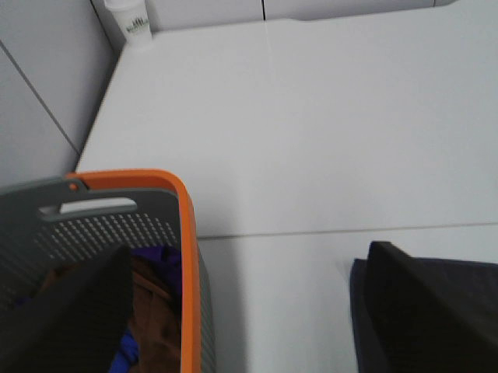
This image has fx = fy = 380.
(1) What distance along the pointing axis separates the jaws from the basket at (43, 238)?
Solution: Approx. 31.9 cm
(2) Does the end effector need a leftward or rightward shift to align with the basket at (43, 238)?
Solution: Left
